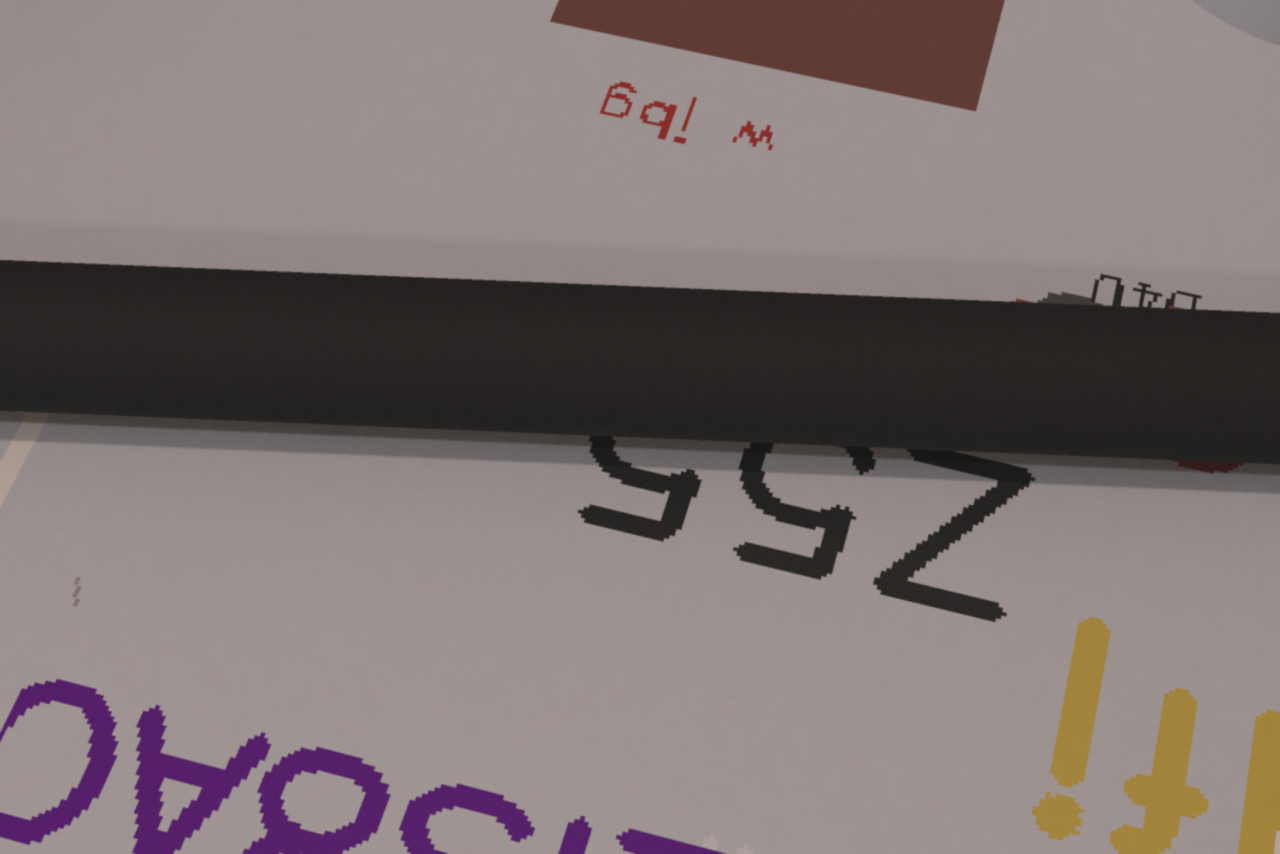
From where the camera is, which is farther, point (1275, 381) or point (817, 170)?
point (817, 170)

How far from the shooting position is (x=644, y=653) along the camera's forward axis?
35.3 cm

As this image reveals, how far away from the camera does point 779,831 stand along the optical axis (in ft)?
1.103

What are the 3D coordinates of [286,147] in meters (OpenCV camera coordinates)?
(-0.064, -0.051, 0.412)

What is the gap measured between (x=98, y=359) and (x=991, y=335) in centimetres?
14.1

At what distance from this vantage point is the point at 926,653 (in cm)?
35.4

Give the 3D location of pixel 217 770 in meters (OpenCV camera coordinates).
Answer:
(-0.063, 0.051, 0.340)

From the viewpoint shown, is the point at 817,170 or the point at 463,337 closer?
the point at 463,337

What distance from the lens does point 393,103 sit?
1.374ft

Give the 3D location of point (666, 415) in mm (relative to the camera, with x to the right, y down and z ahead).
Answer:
(4, -2, 360)

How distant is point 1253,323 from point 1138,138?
0.067 m

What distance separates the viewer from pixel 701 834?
33.6 cm

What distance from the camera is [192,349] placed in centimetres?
35.7

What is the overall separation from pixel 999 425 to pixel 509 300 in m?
0.080

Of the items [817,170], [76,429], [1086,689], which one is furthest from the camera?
[817,170]

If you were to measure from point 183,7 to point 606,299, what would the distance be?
12.4 centimetres

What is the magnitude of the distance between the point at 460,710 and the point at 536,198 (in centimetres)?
10.3

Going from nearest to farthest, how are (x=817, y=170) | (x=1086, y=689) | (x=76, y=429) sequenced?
(x=1086, y=689), (x=76, y=429), (x=817, y=170)

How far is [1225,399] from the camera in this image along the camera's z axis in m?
0.356

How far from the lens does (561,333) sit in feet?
1.173

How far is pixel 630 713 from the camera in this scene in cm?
34.7
